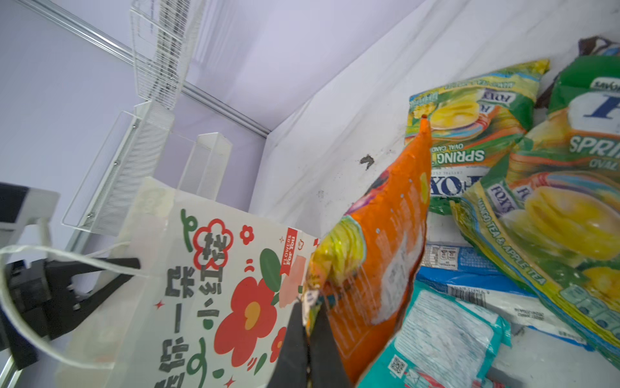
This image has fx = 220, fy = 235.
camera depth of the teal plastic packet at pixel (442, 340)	18 cm
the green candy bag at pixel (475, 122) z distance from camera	22 cm
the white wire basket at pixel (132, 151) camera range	52 cm
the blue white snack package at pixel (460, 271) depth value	20 cm
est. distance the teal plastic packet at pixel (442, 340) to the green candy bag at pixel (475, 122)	19 cm
